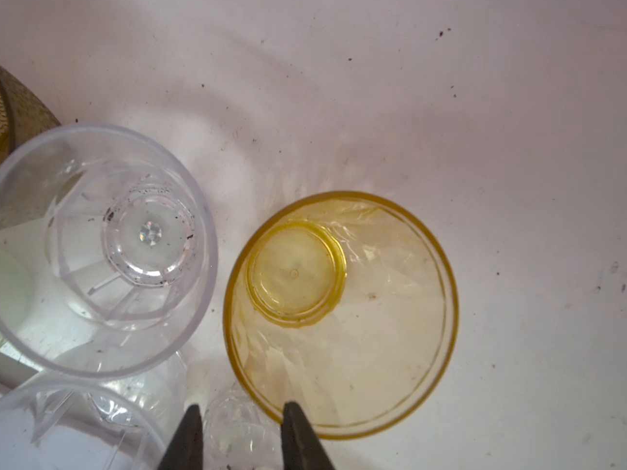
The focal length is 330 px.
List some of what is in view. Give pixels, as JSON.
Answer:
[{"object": "amber-yellow tumbler", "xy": [371, 329]}]

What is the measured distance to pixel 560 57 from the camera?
0.792 ft

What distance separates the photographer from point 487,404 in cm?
24.7

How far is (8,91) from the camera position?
9.6cm

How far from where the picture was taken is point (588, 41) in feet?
0.804

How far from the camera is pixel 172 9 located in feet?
0.584

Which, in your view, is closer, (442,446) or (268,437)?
(268,437)

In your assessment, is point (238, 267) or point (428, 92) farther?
point (428, 92)

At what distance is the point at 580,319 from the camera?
0.258 m

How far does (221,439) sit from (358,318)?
4.49 inches

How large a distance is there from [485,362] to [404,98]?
16.8 cm

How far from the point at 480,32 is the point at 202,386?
0.267 meters

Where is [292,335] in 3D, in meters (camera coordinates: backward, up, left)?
(-0.211, -0.060, 0.015)

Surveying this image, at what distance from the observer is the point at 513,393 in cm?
25.1

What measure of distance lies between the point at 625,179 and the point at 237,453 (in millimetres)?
295

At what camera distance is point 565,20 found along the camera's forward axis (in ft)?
0.789

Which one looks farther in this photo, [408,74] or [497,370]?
[497,370]

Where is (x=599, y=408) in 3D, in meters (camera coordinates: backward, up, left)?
(-0.266, -0.107, -0.182)
